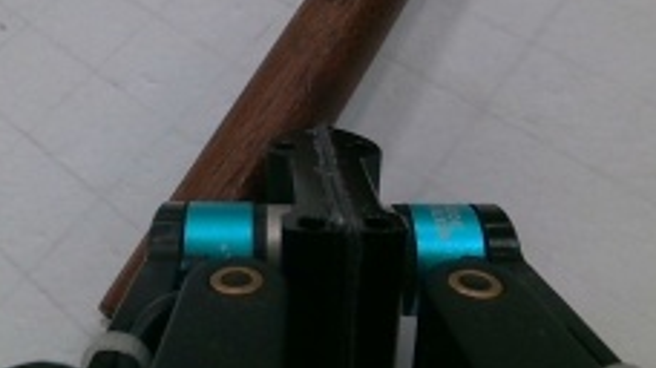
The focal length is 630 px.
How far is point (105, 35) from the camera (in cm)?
14.3
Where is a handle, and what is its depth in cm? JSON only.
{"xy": [303, 81], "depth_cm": 10.1}
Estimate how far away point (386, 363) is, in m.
0.07
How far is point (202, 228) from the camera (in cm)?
8.0
